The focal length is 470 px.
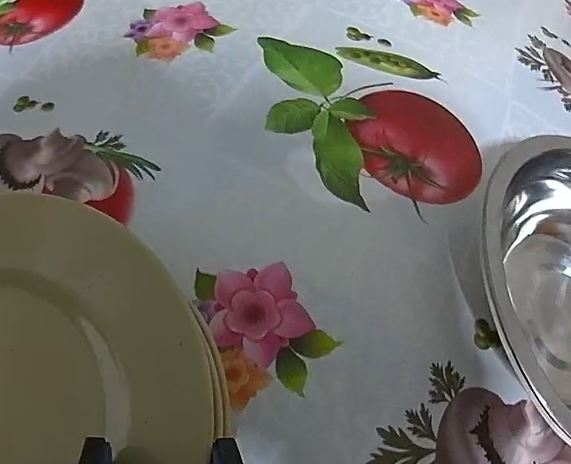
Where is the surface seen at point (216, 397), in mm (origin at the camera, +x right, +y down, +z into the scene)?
(-17, 43, 116)

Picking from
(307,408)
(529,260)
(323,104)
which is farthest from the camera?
(323,104)

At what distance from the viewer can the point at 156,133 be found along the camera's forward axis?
20.9 centimetres

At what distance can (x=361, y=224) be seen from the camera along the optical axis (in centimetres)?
19.3

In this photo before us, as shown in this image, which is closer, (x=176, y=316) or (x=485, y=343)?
(x=176, y=316)

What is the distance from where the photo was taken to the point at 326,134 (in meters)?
0.21

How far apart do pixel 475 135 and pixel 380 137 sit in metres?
0.05

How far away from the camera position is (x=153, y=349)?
117 millimetres

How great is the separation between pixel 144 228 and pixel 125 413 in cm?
8.9

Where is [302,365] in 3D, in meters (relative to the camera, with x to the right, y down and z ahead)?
(0.007, 0.046, 0.163)

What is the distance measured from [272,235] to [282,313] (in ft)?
0.10

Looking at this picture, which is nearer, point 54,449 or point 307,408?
point 54,449

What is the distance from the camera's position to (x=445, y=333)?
0.17 m

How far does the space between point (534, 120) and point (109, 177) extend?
227 mm

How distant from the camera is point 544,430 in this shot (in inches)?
6.25

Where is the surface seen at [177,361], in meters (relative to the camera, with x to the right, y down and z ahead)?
(-0.027, 0.033, 0.116)

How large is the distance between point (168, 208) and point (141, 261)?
66mm

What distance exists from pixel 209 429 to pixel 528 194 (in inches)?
6.07

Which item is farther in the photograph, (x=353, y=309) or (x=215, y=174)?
(x=215, y=174)

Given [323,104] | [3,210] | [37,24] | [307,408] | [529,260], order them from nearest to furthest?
[3,210]
[307,408]
[529,260]
[323,104]
[37,24]

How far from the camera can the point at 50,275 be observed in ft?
0.41

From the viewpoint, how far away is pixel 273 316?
0.17m

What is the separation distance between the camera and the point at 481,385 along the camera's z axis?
16.5 cm
